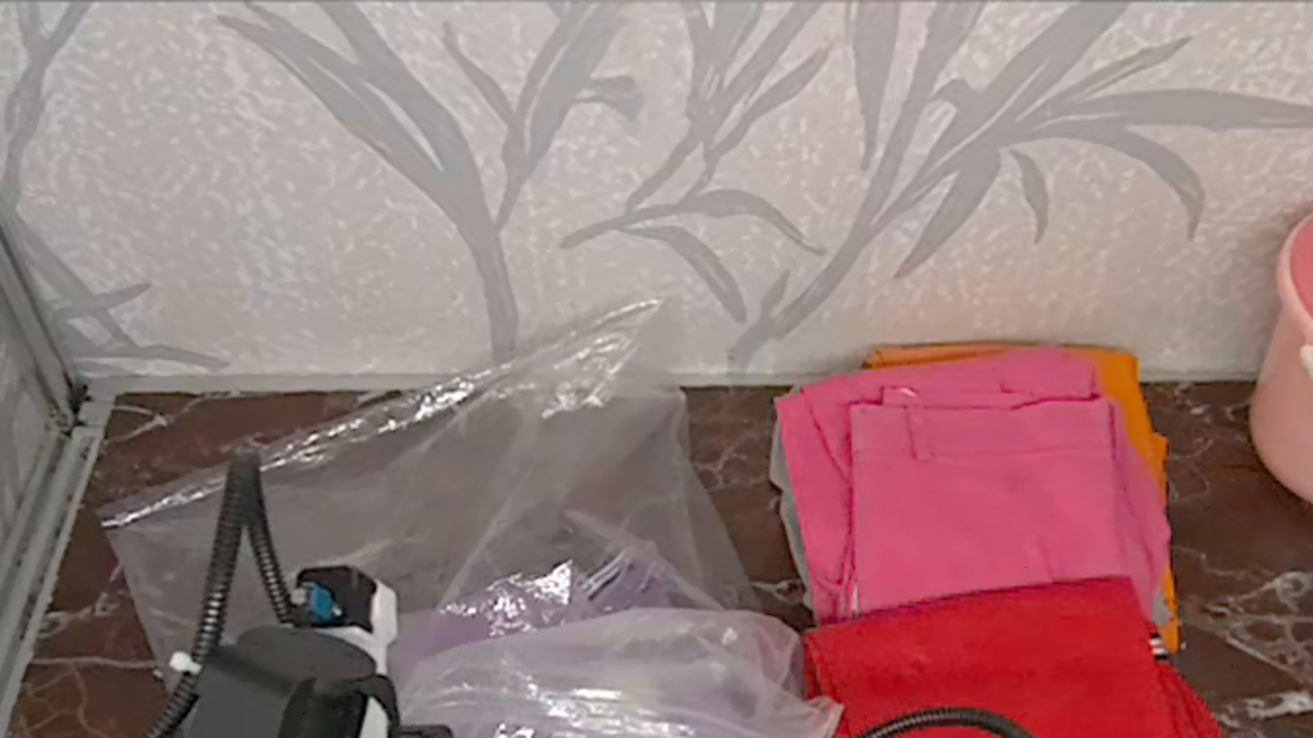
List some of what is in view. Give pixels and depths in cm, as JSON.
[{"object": "orange folded trousers", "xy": [1134, 413], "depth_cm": 114.6}]
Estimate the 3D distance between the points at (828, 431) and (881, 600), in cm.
14.2
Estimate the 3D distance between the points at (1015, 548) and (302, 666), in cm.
59.7
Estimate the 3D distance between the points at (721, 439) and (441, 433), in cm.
23.2
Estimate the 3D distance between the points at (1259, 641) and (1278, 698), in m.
0.051
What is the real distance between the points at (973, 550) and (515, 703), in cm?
40.2
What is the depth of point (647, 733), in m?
0.748
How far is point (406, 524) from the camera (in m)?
1.067
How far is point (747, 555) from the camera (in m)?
1.115
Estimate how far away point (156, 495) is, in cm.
114.1
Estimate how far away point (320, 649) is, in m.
0.592
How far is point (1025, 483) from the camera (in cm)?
103.8
